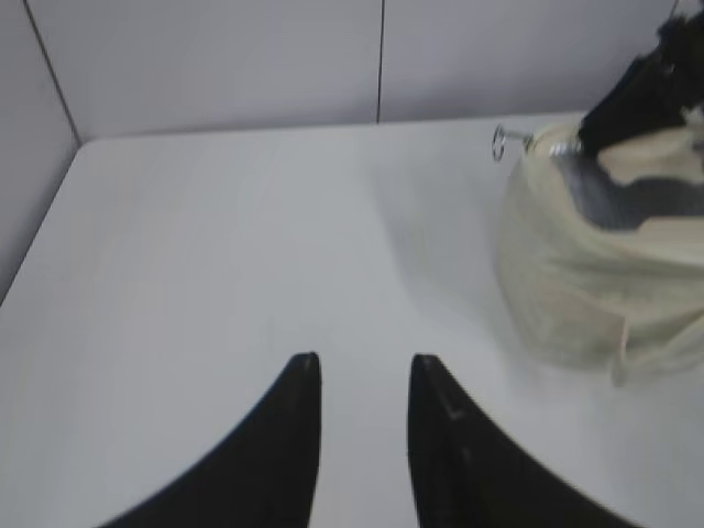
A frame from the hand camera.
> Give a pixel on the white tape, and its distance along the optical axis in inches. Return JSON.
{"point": null, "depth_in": null}
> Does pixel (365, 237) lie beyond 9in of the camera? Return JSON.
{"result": true}
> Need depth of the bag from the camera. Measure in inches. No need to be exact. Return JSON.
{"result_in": 15}
